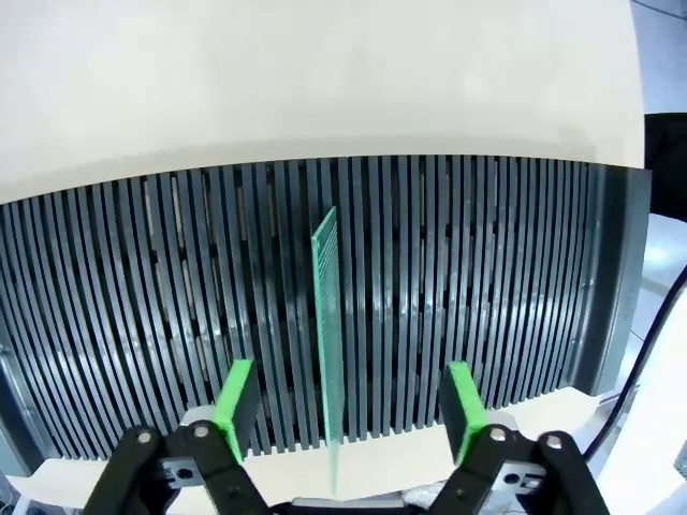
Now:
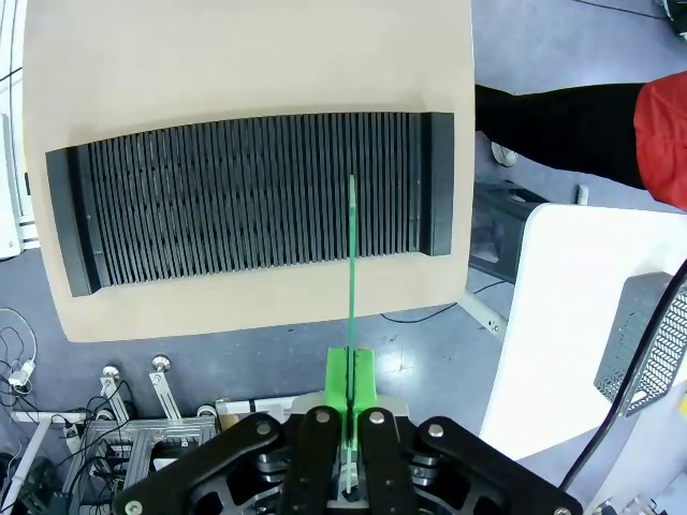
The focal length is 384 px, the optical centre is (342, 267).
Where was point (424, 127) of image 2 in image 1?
[612, 191]
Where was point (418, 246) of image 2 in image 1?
[573, 378]
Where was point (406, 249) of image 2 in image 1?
[554, 386]
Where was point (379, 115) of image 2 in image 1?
[551, 164]
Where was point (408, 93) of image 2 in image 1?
[576, 126]
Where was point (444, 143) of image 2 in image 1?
[639, 219]
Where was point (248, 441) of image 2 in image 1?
on the gripper
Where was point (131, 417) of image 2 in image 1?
hidden
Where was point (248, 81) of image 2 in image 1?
[303, 75]
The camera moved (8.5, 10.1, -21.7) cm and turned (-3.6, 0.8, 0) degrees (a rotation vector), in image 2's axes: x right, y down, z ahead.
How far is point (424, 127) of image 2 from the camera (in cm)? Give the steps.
In image 1: (612, 191)
Lens distortion: too large to triangulate
Depth by eye ≈ 43.3 cm
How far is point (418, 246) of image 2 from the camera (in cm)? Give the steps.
In image 1: (573, 378)
Lens distortion: too large to triangulate
Depth by eye ≈ 48.8 cm
